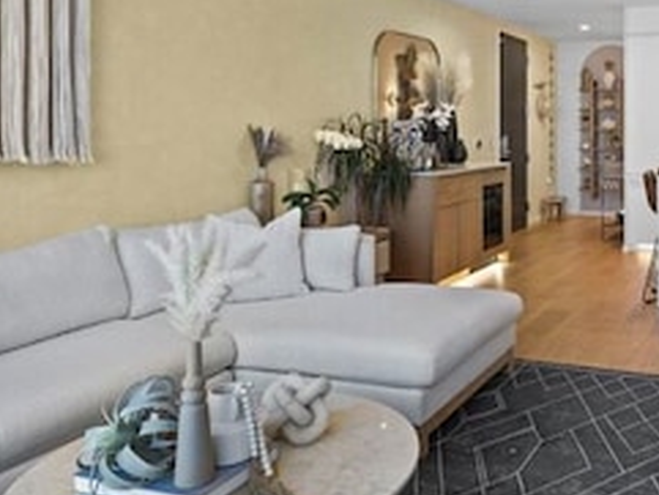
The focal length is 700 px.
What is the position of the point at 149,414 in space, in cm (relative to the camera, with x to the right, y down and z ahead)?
(-38, 37, 191)

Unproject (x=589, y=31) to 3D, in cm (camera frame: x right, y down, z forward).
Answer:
(318, -268, 804)

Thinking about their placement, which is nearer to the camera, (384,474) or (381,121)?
(384,474)

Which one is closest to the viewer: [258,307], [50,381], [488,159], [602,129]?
[50,381]

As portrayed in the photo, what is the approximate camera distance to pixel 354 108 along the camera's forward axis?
5358mm

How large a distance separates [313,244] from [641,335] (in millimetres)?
2051

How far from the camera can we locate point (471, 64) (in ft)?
22.6

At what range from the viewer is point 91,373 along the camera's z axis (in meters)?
2.78

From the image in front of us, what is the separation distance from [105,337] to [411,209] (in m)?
2.63

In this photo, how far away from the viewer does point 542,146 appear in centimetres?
876

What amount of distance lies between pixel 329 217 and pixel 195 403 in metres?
3.01

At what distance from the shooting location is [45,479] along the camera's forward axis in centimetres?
208

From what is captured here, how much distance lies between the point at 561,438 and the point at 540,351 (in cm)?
114

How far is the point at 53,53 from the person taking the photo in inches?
137

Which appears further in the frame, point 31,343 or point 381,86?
point 381,86

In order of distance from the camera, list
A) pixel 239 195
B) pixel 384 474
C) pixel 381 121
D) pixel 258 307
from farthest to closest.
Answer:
pixel 381 121
pixel 239 195
pixel 258 307
pixel 384 474

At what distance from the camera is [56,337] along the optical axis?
3210 millimetres

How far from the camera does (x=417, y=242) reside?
17.3 feet

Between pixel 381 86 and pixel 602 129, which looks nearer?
pixel 381 86

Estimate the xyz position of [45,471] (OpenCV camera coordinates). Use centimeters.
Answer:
(-65, 53, 214)

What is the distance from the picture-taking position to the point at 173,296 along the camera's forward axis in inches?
72.1

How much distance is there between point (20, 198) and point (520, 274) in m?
3.83

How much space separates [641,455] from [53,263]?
97.2 inches
